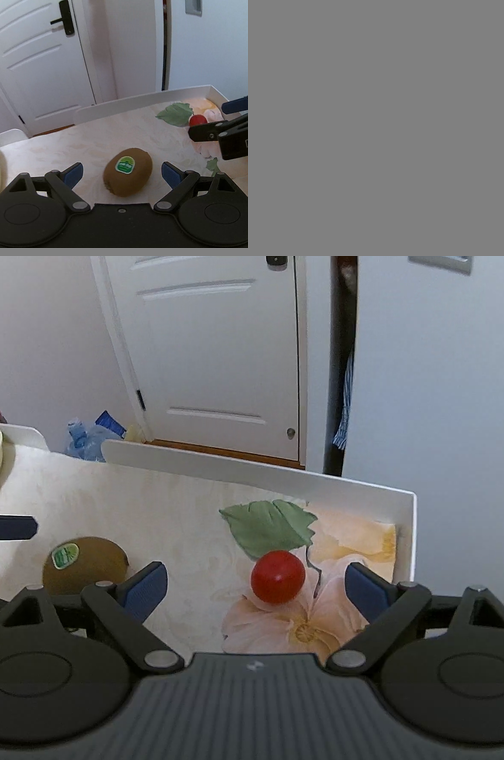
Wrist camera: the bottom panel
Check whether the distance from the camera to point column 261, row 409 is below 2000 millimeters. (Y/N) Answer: Y
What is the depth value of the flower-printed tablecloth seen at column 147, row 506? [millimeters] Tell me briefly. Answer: Estimated at 256 millimeters.
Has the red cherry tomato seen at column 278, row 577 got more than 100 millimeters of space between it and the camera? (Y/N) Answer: Y
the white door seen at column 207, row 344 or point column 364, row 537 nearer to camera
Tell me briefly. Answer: Point column 364, row 537 sits closer.
